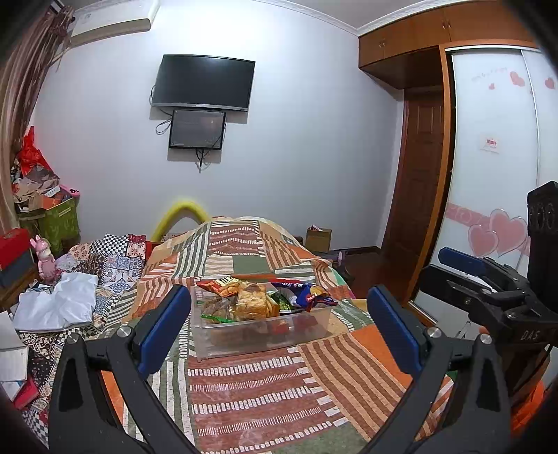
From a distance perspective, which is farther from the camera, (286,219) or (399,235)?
(399,235)

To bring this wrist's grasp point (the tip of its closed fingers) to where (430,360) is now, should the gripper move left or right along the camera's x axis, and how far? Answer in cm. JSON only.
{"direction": "right", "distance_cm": 5.2}

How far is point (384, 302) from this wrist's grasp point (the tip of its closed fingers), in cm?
6.5

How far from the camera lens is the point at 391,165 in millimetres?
2178

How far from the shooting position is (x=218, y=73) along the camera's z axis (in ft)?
4.054

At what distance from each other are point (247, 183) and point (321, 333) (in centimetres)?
144.1

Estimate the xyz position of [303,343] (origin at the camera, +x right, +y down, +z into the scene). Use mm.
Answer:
(46, 222, 360)

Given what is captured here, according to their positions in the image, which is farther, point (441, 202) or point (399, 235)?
point (399, 235)

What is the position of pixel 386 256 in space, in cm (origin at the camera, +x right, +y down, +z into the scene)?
(126.0, 36.1, 230.5)

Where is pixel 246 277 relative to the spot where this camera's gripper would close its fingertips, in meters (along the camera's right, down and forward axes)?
(-0.085, 0.099, 0.407)

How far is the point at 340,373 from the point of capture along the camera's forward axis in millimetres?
288

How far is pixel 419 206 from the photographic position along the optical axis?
1864 millimetres

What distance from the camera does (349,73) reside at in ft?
5.401

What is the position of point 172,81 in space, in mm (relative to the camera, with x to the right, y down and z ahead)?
(-767, -1026, 1136)

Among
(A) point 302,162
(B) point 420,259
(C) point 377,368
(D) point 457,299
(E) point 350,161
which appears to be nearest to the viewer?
(D) point 457,299

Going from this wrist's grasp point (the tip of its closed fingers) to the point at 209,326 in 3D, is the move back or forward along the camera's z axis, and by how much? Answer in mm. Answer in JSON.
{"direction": "forward", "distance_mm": 156}

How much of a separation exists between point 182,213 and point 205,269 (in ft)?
3.656

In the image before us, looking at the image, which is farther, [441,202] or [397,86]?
[397,86]

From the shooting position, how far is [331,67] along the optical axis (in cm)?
156.7

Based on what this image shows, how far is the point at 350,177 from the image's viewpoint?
201.5 cm

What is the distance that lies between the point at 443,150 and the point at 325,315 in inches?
52.79

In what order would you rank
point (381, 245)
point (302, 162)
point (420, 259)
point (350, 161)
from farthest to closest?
point (381, 245), point (350, 161), point (302, 162), point (420, 259)

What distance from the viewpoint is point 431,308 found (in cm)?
115.1

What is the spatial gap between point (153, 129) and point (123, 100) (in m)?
0.387

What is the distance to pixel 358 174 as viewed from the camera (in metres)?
2.036

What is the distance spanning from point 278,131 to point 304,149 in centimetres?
27.9

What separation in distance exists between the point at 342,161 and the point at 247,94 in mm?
1065
